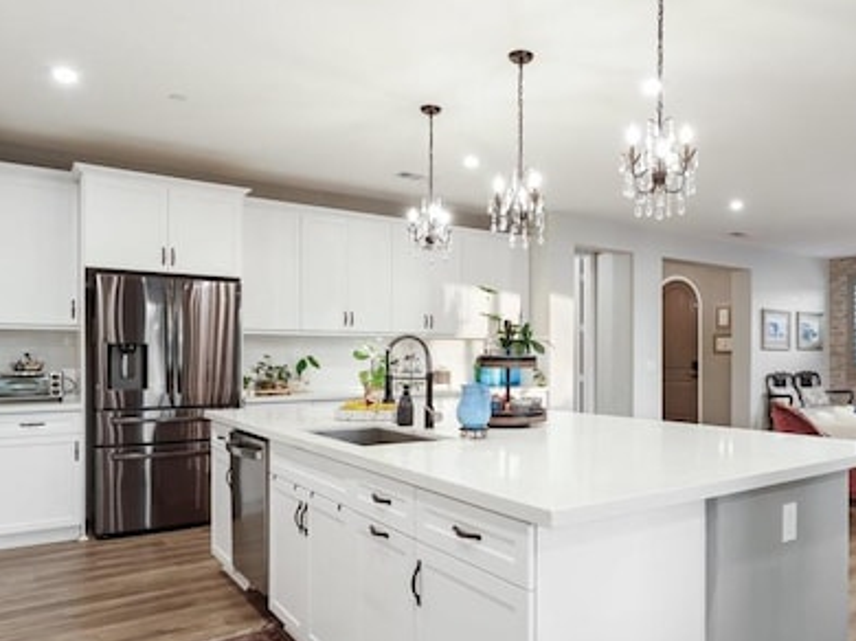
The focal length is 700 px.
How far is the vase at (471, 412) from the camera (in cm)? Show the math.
Edges: (479, 382), (468, 436)
Physical size ~ 21.5 cm
Size in the image = sqrt((479 - 468)**2 + (436 - 382)**2) = 55 px
Distance from the camera = focal length * physical size / size in the image = 700 * 21.5 / 55 = 273.6 cm
